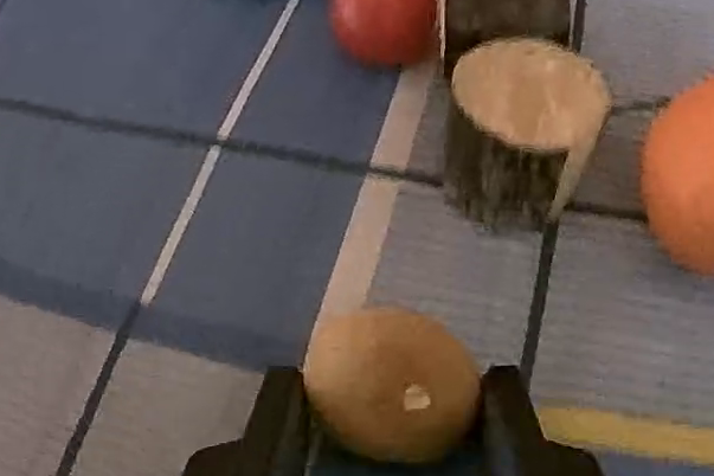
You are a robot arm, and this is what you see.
Prompt: Suppose someone stood far beyond both objects, looking straight back toward the camera. Which would be farther from them, the brown potato-like fruit near (392, 400) or the red fruit near (384, 10)?
Response: the brown potato-like fruit

Prompt: Suppose a depth-based mist overlay is applied to the picture. Which of the red fruit near (384, 10) or the brown potato-like fruit near (392, 400) would be hidden more by the mist?
Response: the red fruit

